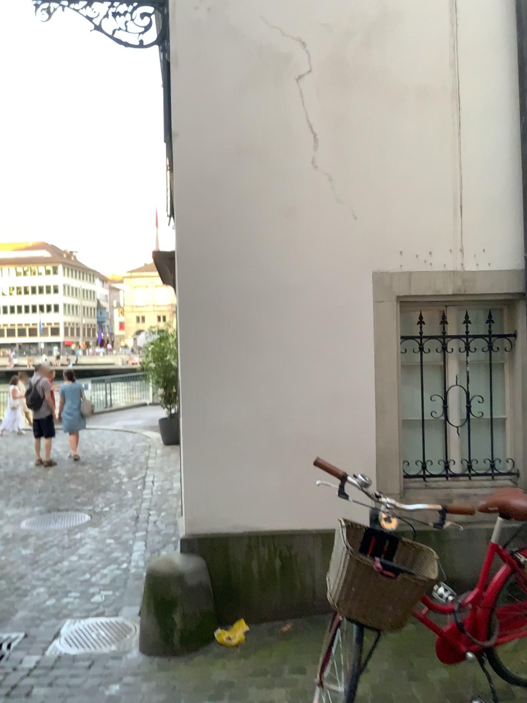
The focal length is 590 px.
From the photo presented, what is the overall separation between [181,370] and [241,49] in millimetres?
2005

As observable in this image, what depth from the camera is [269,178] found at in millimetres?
3607

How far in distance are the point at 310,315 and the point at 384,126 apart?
1263 mm

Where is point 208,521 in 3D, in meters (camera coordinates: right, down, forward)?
(-0.33, 1.09, 3.61)

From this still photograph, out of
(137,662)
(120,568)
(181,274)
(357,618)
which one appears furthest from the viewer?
(120,568)

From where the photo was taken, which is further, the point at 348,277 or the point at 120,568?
the point at 120,568

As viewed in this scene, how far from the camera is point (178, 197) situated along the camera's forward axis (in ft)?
12.0

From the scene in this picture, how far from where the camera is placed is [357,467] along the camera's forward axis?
12.0 ft

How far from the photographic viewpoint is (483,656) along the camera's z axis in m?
2.54

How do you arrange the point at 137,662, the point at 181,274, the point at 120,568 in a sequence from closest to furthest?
the point at 137,662
the point at 181,274
the point at 120,568

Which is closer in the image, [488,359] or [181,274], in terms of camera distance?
[181,274]

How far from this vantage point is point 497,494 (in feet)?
7.66

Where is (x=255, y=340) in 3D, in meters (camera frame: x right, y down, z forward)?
(-0.04, -0.02, 3.62)

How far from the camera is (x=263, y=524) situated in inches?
143

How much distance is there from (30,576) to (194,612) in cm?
173

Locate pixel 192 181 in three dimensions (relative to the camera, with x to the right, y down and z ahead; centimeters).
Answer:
(-43, -99, 359)

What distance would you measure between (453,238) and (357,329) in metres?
0.82

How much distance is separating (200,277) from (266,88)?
1.23 metres

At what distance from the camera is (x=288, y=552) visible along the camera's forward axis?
142 inches

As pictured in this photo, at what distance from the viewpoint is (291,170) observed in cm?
362

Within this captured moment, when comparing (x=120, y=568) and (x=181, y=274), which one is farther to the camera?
(x=120, y=568)

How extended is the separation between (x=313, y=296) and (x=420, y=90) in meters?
1.45

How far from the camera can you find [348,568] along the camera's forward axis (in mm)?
2061
